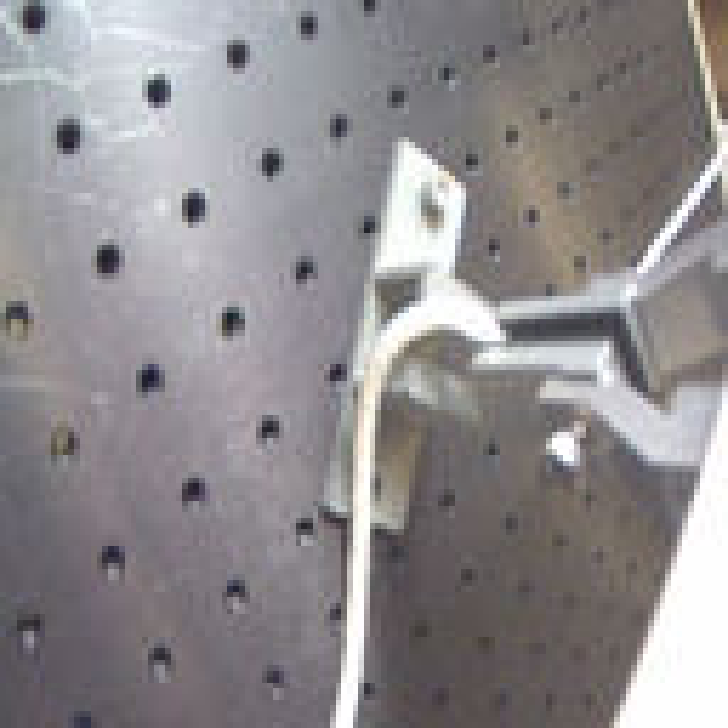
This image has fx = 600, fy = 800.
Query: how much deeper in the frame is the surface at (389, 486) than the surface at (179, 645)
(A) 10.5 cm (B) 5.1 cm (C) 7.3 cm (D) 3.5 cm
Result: D
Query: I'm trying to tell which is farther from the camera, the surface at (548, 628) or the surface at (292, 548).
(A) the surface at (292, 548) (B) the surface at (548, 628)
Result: B
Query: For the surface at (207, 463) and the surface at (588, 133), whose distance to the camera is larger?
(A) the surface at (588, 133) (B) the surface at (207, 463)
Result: A
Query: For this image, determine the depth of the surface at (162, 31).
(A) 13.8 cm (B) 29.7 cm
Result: A
